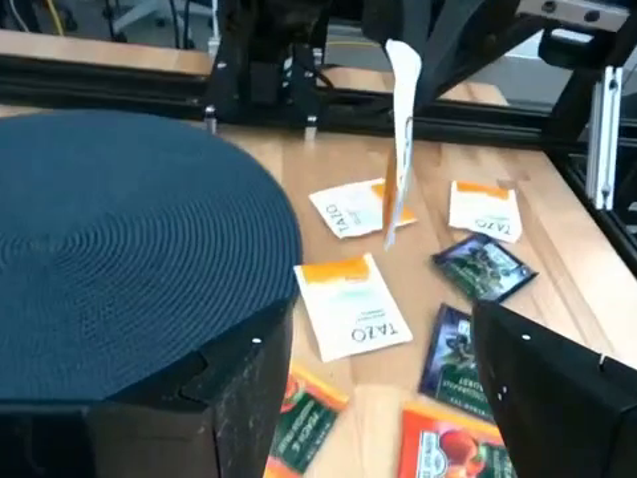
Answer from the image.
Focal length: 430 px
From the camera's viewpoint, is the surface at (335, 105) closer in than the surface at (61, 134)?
no
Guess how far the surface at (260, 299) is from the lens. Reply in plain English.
The depth of the surface at (260, 299) is 31.5cm.
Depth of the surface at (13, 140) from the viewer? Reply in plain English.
The surface at (13, 140) has a depth from the camera of 40.7cm.
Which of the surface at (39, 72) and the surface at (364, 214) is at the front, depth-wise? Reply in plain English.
In the depth comparison of the surface at (39, 72) and the surface at (364, 214), the closer one is the surface at (364, 214).
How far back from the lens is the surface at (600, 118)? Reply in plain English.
The range from the camera to the surface at (600, 118) is 44.9cm.
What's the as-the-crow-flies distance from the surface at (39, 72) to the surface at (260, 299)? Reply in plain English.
The estimated distance from the surface at (260, 299) to the surface at (39, 72) is 39.0cm.
